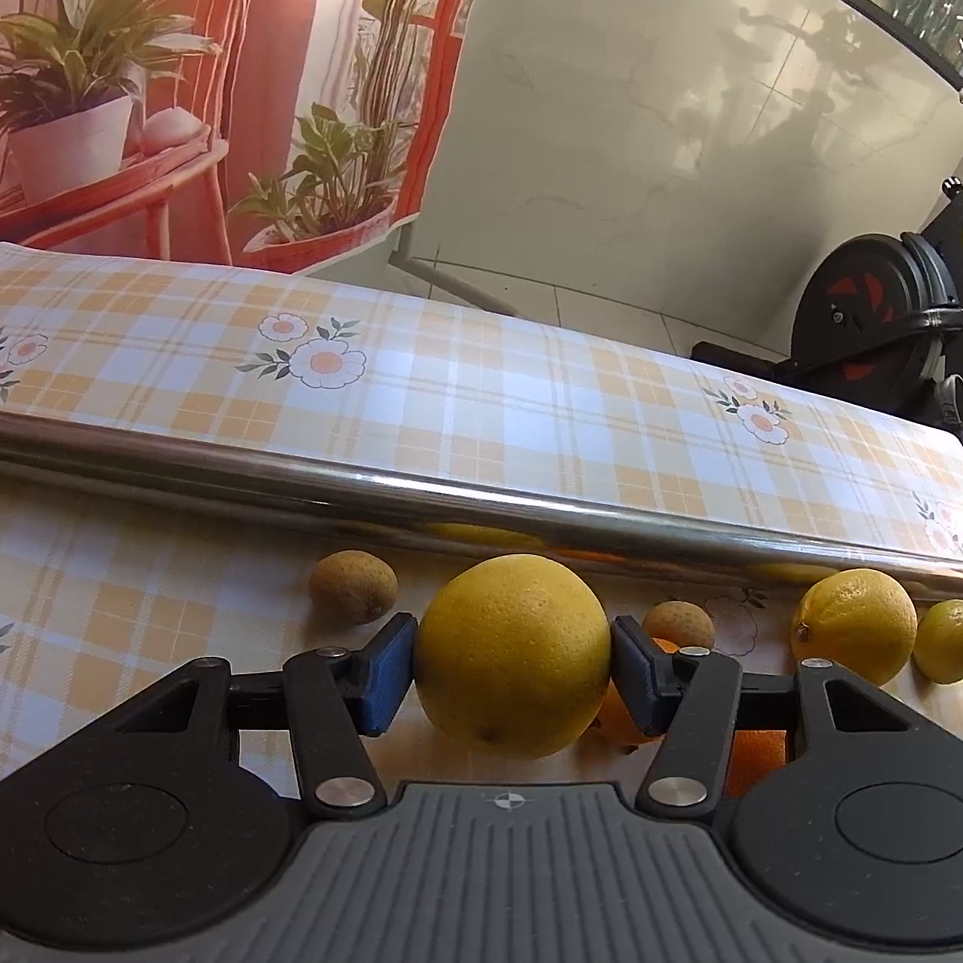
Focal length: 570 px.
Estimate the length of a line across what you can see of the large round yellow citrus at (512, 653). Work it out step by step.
Actual span ≈ 5.2 cm
Edge pixels: (502, 756), (522, 554)
Span in pixels = √((522 − 502)² + (756 − 554)²) = 203 px
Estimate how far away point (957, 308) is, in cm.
77.5
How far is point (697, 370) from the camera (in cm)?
36.8
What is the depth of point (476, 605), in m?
0.133
